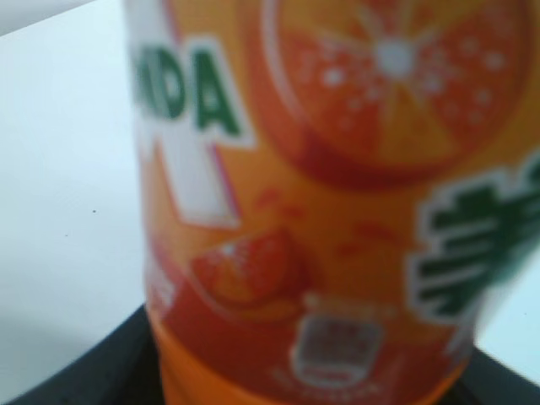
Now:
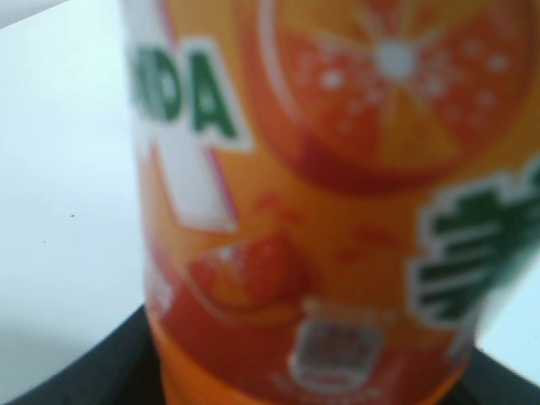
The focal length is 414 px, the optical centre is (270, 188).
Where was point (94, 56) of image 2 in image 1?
[113, 59]
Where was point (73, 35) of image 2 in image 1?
[93, 36]
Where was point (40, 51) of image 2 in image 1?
[60, 52]
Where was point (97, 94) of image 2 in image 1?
[115, 95]
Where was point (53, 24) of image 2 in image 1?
[74, 25]
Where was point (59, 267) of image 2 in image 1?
[72, 264]
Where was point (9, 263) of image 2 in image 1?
[23, 258]
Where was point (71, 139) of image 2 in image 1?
[88, 138]
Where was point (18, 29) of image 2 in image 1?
[39, 29]
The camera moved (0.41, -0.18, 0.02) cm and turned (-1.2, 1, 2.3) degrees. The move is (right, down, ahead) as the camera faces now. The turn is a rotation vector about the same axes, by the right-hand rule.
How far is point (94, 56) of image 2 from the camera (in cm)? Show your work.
Match in image 1: (113, 59)
Lens distortion: small
Without the rotation = (113, 59) rotated by (1.2, -1, -2.3) degrees = (98, 55)
Parallax in x = 98 - 94 = 4 px, too small to triangulate
Depth by eye ≈ 41.5 cm
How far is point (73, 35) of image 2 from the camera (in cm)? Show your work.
Match in image 1: (93, 36)
Lens distortion: small
Without the rotation = (93, 36) rotated by (1.2, -1, -2.3) degrees = (77, 32)
Parallax in x = 77 - 73 = 4 px, too small to triangulate
Depth by eye ≈ 45.2 cm
